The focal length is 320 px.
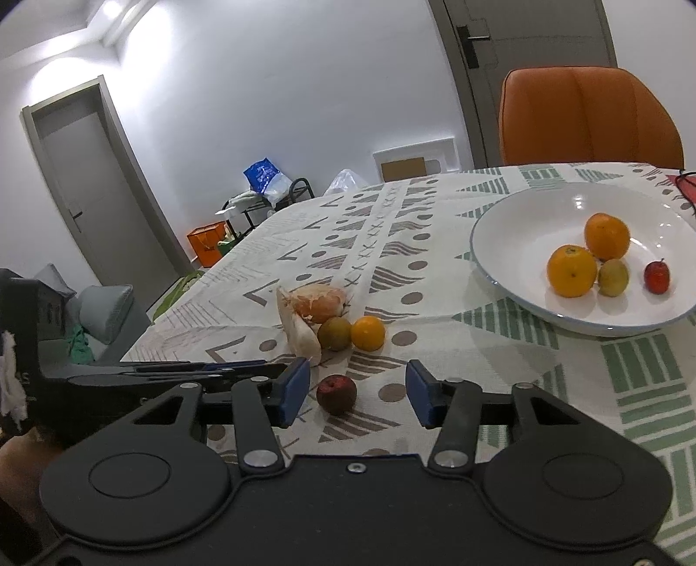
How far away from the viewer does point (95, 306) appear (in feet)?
4.501

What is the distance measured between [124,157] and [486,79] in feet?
8.672

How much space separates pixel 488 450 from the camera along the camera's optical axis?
0.144 meters

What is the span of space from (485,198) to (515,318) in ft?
0.719

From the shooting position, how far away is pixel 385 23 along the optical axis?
1226 mm

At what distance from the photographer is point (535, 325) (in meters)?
0.200

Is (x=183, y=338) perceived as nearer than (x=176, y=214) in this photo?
Yes

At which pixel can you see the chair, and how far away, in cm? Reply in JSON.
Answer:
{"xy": [583, 117], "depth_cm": 52.7}

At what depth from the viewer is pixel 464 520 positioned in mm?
40

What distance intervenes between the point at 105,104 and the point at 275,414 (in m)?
2.968

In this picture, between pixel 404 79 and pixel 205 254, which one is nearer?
pixel 404 79

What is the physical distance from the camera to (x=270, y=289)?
35.0 centimetres

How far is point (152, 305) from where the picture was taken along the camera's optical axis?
2.370 meters

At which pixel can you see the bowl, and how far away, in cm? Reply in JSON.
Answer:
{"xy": [513, 226], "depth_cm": 26.9}

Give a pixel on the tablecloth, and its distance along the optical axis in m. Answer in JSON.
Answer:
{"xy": [435, 270], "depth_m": 0.288}

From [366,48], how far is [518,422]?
1799mm

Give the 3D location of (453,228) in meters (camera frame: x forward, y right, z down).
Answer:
(0.334, 0.103, -0.063)

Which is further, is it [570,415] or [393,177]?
[393,177]

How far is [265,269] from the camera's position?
1.351 feet

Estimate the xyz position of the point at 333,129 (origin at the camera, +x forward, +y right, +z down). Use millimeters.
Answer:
(1701, -135, -902)
